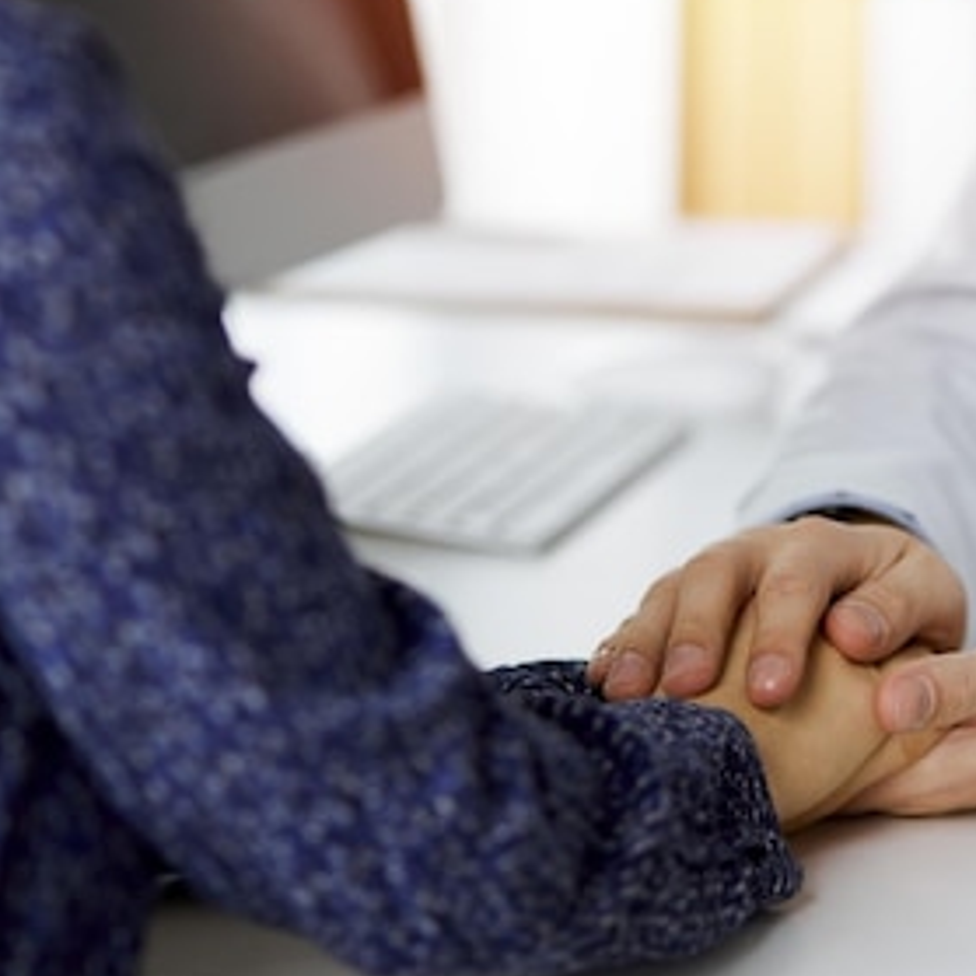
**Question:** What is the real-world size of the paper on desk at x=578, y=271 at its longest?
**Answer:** roughly 0.28m

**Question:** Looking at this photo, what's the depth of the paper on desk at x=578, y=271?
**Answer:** roughly 2.23m

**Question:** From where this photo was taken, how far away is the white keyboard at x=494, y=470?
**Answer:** roughly 1.80m

